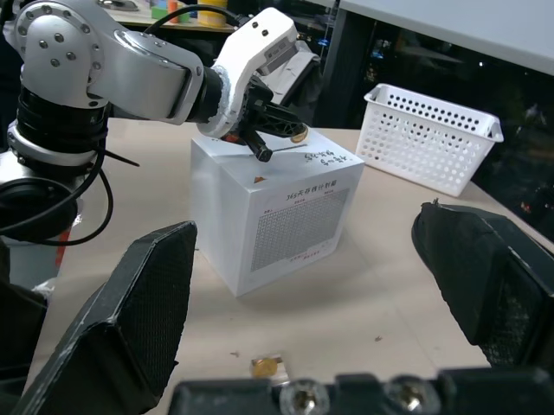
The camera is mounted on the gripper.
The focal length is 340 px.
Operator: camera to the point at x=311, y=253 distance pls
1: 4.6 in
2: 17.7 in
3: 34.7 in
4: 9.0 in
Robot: 2
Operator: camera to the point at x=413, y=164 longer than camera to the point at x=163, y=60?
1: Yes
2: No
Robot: 1
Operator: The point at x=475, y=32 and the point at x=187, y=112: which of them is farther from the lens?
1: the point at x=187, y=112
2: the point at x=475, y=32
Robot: 2
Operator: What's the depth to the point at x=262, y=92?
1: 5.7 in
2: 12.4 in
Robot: 2
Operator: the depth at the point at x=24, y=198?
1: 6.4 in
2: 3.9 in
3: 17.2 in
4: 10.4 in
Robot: 4
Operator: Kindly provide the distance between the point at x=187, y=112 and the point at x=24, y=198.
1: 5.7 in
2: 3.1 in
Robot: 1
